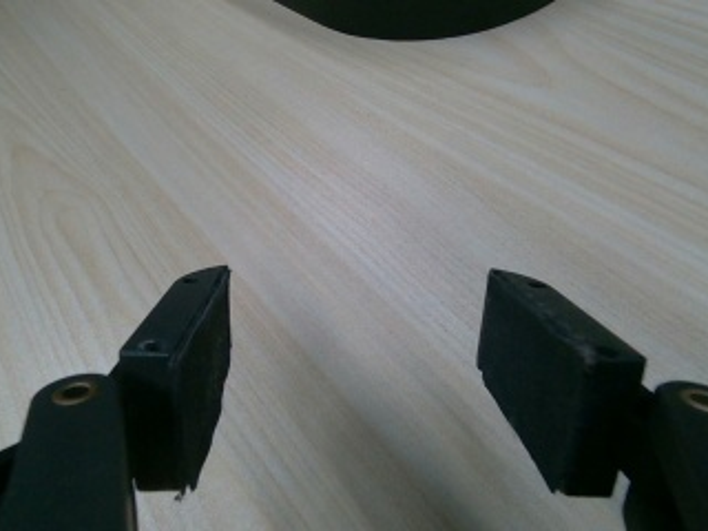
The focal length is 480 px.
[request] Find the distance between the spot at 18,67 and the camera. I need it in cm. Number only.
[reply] 22.9
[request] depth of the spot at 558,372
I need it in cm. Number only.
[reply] 7.3
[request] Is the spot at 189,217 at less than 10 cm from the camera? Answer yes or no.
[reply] no
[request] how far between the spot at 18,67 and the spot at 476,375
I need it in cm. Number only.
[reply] 26.0
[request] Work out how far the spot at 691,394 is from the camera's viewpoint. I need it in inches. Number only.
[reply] 2.6
